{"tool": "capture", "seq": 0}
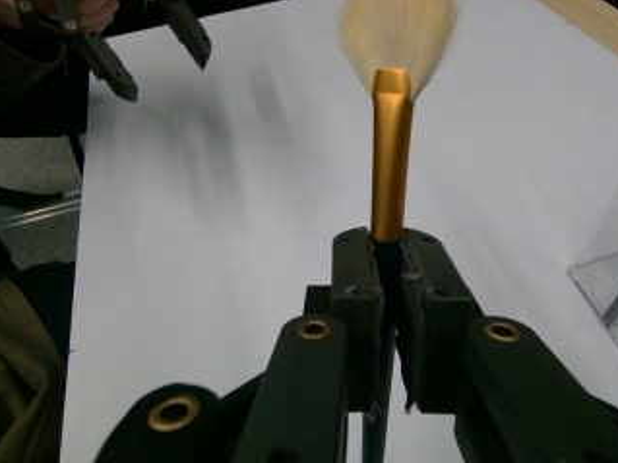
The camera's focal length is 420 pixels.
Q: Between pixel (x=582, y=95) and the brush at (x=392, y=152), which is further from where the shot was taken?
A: pixel (x=582, y=95)
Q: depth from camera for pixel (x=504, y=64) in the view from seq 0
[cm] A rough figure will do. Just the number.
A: 39
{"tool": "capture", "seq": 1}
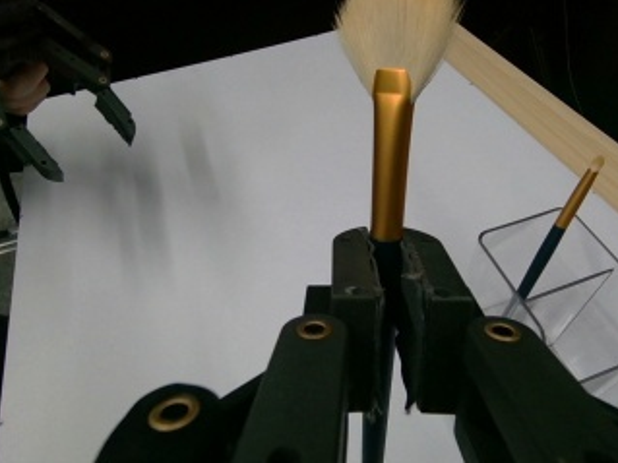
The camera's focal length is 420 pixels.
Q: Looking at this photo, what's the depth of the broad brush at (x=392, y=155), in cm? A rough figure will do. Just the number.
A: 9
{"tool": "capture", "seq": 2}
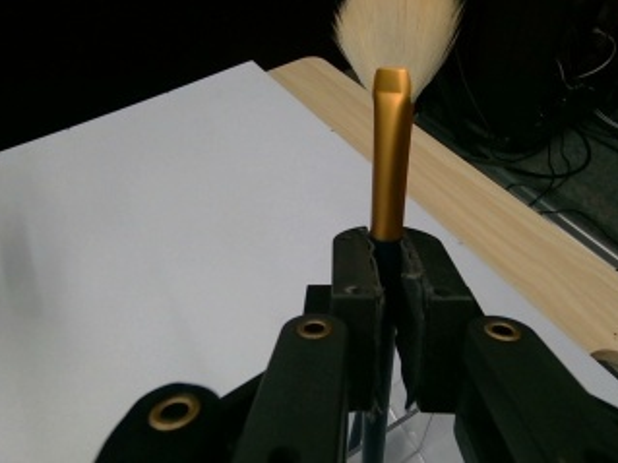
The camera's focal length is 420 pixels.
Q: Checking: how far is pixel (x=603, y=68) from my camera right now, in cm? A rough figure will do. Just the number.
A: 127
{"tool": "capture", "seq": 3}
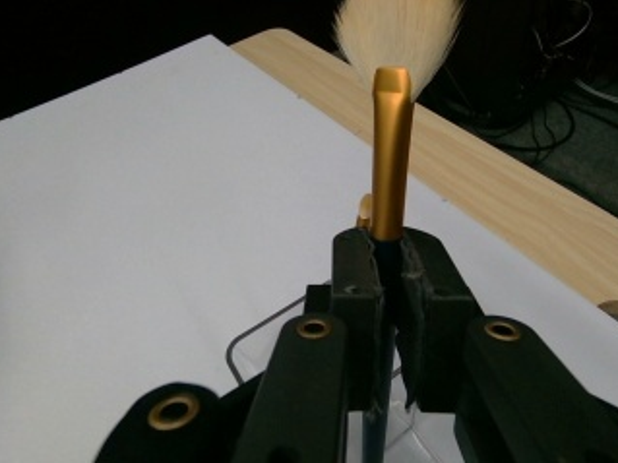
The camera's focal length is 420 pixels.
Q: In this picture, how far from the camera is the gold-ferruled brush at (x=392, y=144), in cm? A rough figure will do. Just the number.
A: 9
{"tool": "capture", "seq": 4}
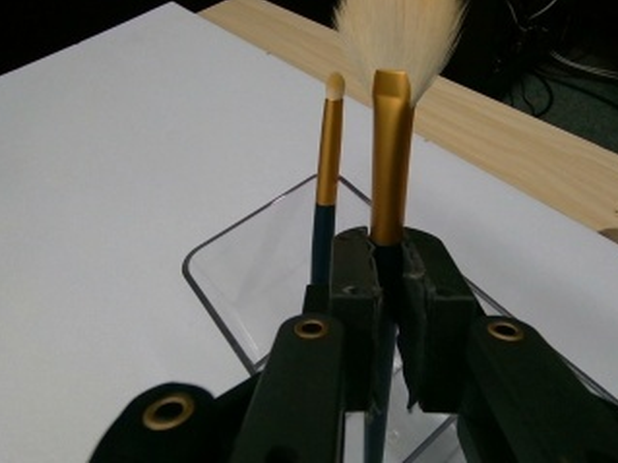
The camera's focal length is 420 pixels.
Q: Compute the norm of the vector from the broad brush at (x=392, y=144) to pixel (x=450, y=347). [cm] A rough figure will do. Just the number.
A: 4
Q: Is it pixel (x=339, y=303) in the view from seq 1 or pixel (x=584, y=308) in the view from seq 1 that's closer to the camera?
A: pixel (x=339, y=303) in the view from seq 1
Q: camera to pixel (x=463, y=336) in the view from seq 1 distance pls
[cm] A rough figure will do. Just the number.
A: 7
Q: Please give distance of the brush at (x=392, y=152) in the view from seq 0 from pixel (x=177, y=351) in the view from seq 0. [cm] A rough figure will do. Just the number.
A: 22
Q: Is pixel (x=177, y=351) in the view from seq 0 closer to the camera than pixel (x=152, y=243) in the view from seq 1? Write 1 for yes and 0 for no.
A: 1
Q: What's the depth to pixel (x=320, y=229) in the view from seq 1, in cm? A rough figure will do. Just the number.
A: 37
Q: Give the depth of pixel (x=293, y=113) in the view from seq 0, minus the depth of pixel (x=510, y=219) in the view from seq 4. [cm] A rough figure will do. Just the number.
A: 14
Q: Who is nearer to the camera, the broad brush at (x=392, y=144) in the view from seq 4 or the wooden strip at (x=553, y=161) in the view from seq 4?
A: broad brush
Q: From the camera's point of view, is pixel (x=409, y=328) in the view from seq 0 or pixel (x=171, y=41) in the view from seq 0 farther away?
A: pixel (x=171, y=41) in the view from seq 0
